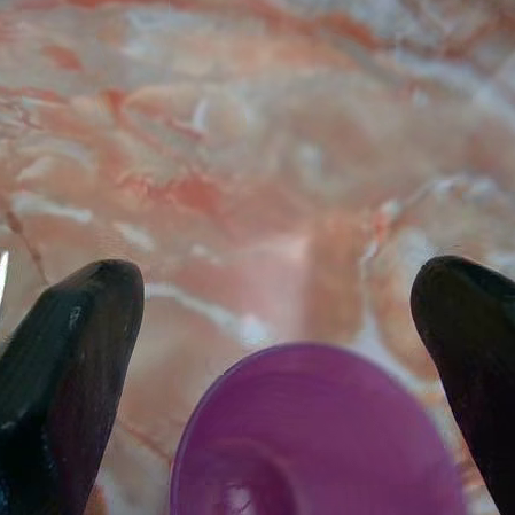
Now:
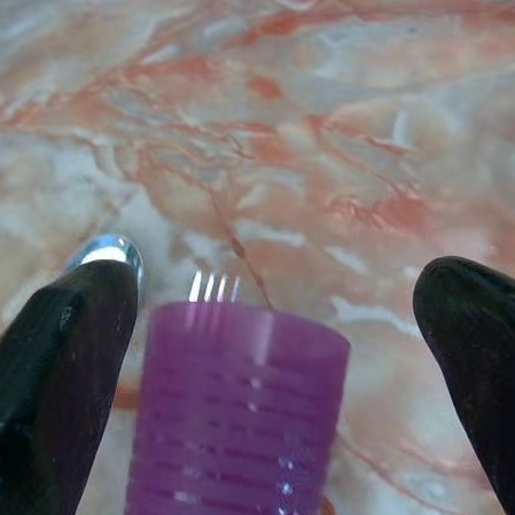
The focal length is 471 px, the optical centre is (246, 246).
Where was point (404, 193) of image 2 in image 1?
[198, 175]
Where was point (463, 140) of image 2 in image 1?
[257, 131]
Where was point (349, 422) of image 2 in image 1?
[124, 398]
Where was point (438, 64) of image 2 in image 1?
[240, 60]
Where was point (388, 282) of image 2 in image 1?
[175, 260]
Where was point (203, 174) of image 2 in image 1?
out of view
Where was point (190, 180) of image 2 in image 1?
out of view
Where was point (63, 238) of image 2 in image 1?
out of view
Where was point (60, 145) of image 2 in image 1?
out of view
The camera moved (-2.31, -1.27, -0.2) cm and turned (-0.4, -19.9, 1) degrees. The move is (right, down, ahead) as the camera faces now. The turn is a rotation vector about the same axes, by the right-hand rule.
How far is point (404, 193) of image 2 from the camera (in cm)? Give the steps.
In image 1: (198, 175)
Lens distortion: small
With the camera's turn undone = (198, 175) rotated by (0.4, 19.9, -1) degrees = (363, 169)
Disparity in x = 363 - 404 = -41 px
Pixels from centre = 363 - 246 = 117 px
Depth = (focal length * move right - pixels from centre * move ahead) / disparity = (471 * (-2.31) - 117 * (-0.2)) / (-41) = (-1088.01 - (-23.4)) / (-41) = -1064.61 / (-41) = 26.0 cm
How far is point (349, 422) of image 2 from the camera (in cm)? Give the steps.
In image 1: (124, 398)
Lens distortion: small
With the camera's turn undone = (124, 398) rotated by (0.4, 19.9, -1) degrees = (293, 391)
Disparity in x = 293 - 349 = -56 px
Pixels from centre = 293 - 246 = 47 px
Depth = (focal length * move right - pixels from centre * move ahead) / disparity = (471 * (-2.31) - 47 * (-0.2)) / (-56) = (-1088.01 - (-9.4)) / (-56) = -1078.61 / (-56) = 19.3 cm
